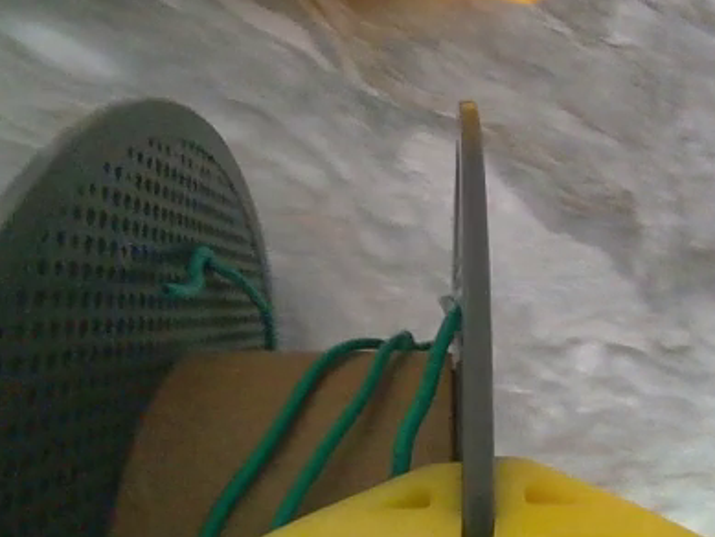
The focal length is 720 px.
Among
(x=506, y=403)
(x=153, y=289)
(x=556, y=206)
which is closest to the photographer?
(x=153, y=289)

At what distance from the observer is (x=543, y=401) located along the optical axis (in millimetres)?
349

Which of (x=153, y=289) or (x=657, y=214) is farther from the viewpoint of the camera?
(x=657, y=214)

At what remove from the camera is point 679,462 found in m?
0.402

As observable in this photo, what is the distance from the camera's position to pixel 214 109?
27.2cm

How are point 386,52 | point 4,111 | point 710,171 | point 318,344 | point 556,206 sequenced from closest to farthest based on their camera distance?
point 4,111, point 318,344, point 386,52, point 556,206, point 710,171

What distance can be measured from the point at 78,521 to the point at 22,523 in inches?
0.56

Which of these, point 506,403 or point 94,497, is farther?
point 506,403

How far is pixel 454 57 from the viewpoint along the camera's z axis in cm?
33.5

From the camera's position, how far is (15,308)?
0.124 meters

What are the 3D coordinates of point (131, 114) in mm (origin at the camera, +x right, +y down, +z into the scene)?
(-45, -31, 152)

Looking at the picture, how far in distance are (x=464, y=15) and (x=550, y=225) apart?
11.3 cm

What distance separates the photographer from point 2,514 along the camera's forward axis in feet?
0.404

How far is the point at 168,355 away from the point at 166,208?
0.113 feet

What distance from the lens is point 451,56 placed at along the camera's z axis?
1.099 feet

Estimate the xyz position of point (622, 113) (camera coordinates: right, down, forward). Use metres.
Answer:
(0.153, -0.090, 0.399)

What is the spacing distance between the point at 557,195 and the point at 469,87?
0.075m

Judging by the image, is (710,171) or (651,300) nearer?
(651,300)

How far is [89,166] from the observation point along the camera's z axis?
5.51 inches

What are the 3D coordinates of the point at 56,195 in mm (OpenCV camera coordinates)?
(-51, -13, 131)

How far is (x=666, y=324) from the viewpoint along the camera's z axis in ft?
1.328

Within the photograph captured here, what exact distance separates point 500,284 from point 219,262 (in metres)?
0.173

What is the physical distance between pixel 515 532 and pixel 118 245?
108mm
